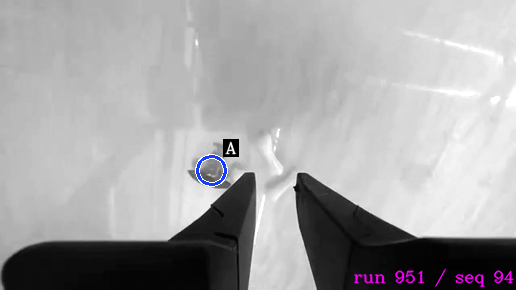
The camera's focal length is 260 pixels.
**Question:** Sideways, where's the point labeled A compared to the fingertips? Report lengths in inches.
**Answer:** About 1.4 inches to the left, I think.

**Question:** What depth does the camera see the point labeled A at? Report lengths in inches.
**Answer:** 5.9 inches or so.

